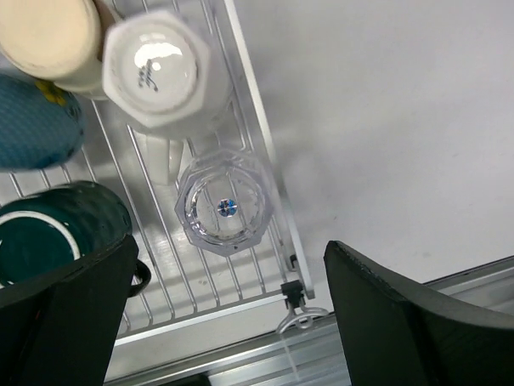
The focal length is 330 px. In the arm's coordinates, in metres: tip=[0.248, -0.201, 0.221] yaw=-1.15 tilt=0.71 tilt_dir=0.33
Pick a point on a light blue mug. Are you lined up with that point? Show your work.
Light blue mug: at (28, 122)
Going straight down, the gripper lands at: (227, 212)
Error right in the image ≈ -0.135 m
Error up in the image ≈ 0.060 m
Image right, in the arm's axes = (cos(yaw), sin(yaw)) = (cos(-1.15), sin(-1.15)) = (0.408, -0.913)
Image up, in the arm's axes = (-sin(yaw), cos(yaw)) = (0.913, 0.408)
Move = error right × image right + error up × image up = -0.135 × (0.408, -0.913) + 0.060 × (0.913, 0.408) = (0.000, 0.148) m
Goal = tip + move = (0.248, -0.201) + (0.000, 0.148) = (0.248, -0.053) m
Length of the move = √(0.000² + 0.148²) = 0.148 m
Lined up (within 0.02 m)? 0.148 ≥ 0.02, so no
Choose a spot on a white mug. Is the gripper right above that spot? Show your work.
White mug: at (166, 76)
Going straight down, the gripper lands at: (227, 212)
Error right in the image ≈ -0.034 m
Error up in the image ≈ 0.081 m
Image right, in the arm's axes = (cos(yaw), sin(yaw)) = (cos(-1.15), sin(-1.15)) = (0.408, -0.913)
Image up, in the arm's axes = (-sin(yaw), cos(yaw)) = (0.913, 0.408)
Move = error right × image right + error up × image up = -0.034 × (0.408, -0.913) + 0.081 × (0.913, 0.408) = (0.060, 0.064) m
Goal = tip + move = (0.248, -0.201) + (0.060, 0.064) = (0.308, -0.137) m
Length of the move = √(0.060² + 0.064²) = 0.088 m
Lined up (within 0.02 m)? 0.088 ≥ 0.02, so no
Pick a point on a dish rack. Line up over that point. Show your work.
Dish rack: at (196, 286)
Going straight down, the gripper lands at: (227, 212)
Error right in the image ≈ -0.032 m
Error up in the image ≈ -0.114 m
Image right, in the arm's axes = (cos(yaw), sin(yaw)) = (cos(-1.15), sin(-1.15)) = (0.408, -0.913)
Image up, in the arm's axes = (-sin(yaw), cos(yaw)) = (0.913, 0.408)
Move = error right × image right + error up × image up = -0.032 × (0.408, -0.913) + (-0.114) × (0.913, 0.408) = (-0.117, -0.017) m
Goal = tip + move = (0.248, -0.201) + (-0.117, -0.017) = (0.131, -0.218) m
Length of the move = √((-0.117)² + (-0.017)²) = 0.118 m
Lined up to begin with (within 0.02 m)? 0.118 ≥ 0.02, so no
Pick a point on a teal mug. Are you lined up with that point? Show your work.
Teal mug: at (49, 229)
Going straight down, the gripper lands at: (227, 212)
Error right in the image ≈ -0.120 m
Error up in the image ≈ -0.012 m
Image right, in the arm's axes = (cos(yaw), sin(yaw)) = (cos(-1.15), sin(-1.15)) = (0.408, -0.913)
Image up, in the arm's axes = (-sin(yaw), cos(yaw)) = (0.913, 0.408)
Move = error right × image right + error up × image up = -0.120 × (0.408, -0.913) + (-0.012) × (0.913, 0.408) = (-0.060, 0.105) m
Goal = tip + move = (0.248, -0.201) + (-0.060, 0.105) = (0.188, -0.096) m
Length of the move = √((-0.060)² + 0.105²) = 0.121 m
Lined up (within 0.02 m)? 0.121 ≥ 0.02, so no
